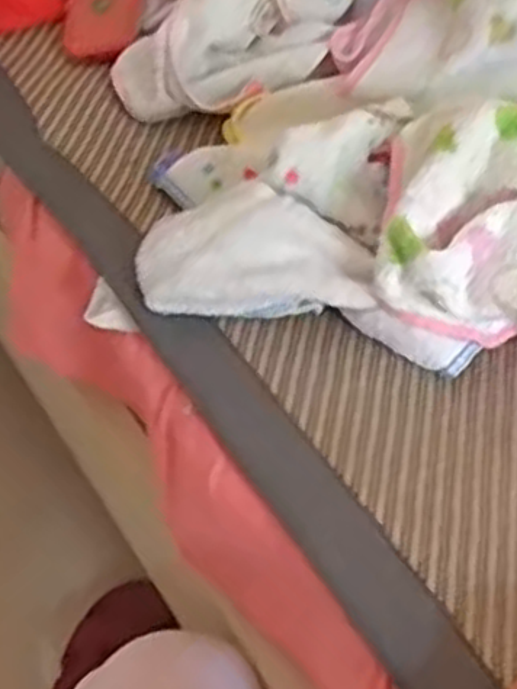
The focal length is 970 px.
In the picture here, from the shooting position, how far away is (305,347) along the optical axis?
1.863 feet

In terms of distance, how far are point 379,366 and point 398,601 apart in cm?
13.9

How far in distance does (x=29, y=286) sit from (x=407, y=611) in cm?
33.8

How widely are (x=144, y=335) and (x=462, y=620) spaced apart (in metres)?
0.24

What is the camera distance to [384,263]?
530mm

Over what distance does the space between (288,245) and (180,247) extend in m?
0.06

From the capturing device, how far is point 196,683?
61.4 centimetres

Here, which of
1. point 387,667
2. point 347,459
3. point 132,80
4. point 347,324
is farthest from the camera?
point 132,80

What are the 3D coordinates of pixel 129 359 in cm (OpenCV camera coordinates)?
(-7.4, 0.7, 58.4)

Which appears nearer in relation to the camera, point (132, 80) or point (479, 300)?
point (479, 300)

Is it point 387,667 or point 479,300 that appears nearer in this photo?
point 387,667

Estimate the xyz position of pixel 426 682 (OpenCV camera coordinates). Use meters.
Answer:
(0.076, 0.150, 0.448)

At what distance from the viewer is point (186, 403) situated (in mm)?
554

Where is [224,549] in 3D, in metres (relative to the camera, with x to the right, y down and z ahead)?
(-0.016, 0.106, 0.530)

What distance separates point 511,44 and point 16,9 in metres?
0.37

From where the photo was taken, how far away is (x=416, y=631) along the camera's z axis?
45.9 cm

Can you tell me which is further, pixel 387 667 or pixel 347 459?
pixel 347 459

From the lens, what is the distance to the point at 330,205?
1.887ft

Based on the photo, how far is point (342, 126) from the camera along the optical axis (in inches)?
22.66

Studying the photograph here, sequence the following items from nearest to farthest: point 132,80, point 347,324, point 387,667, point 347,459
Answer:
point 387,667 < point 347,459 < point 347,324 < point 132,80

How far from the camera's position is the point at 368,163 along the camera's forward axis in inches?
22.99

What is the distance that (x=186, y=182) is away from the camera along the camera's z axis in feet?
2.12

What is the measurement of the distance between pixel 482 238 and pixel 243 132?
0.22 meters
